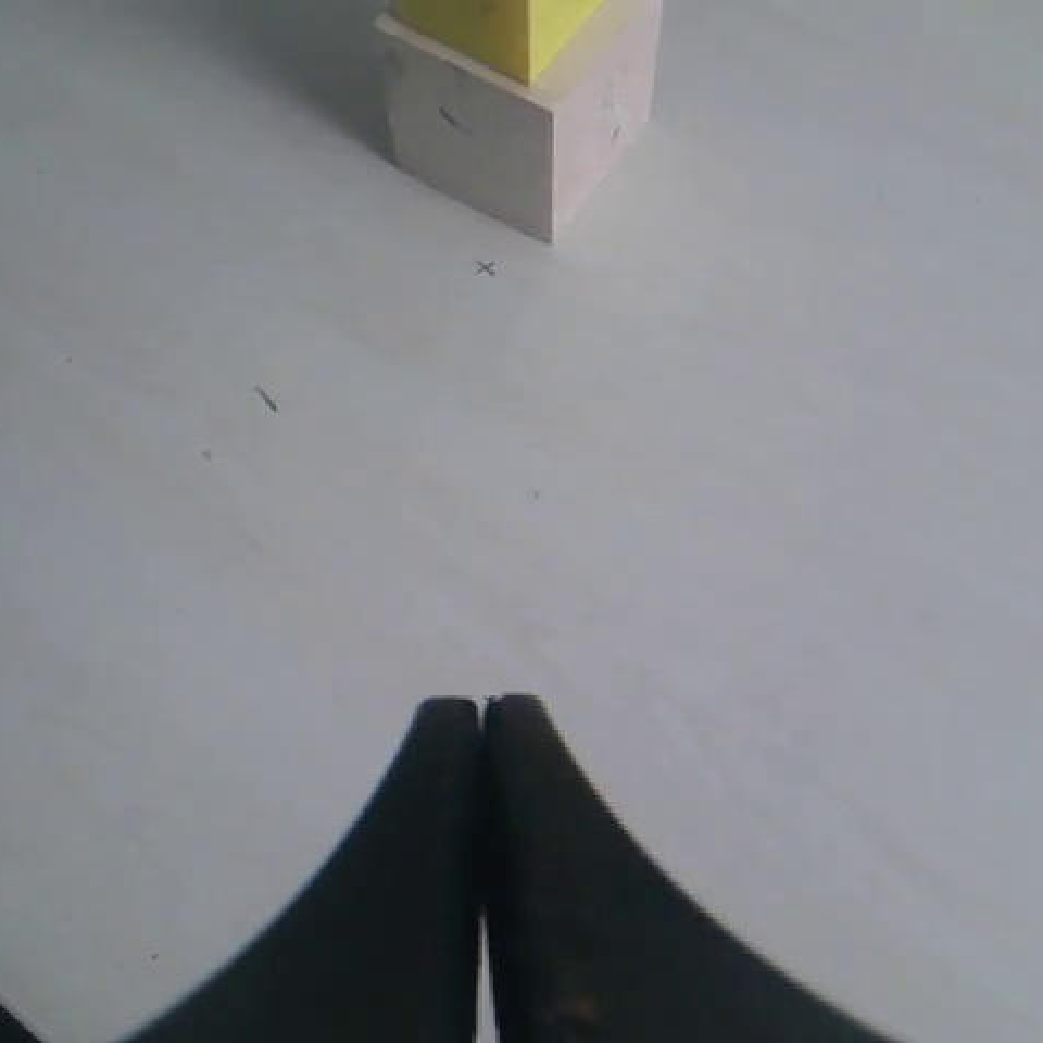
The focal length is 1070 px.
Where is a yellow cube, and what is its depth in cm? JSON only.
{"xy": [511, 38], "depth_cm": 37.0}
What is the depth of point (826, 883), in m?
0.344
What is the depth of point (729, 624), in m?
0.380
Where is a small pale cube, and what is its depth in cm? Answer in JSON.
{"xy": [518, 151], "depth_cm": 41.1}
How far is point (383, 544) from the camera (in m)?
0.403
